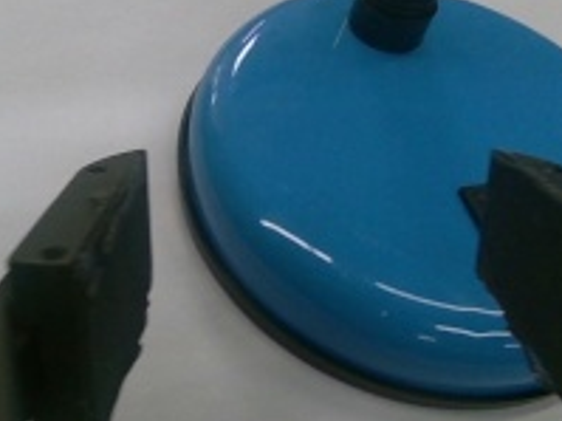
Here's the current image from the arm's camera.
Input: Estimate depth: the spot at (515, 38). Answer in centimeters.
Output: 20.1 cm or so.
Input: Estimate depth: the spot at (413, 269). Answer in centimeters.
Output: 14.2 cm or so.
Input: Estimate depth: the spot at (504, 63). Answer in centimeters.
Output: 19.2 cm or so.
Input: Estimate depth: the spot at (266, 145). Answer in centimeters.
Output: 15.7 cm or so.
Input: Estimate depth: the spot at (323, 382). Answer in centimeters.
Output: 14.6 cm or so.
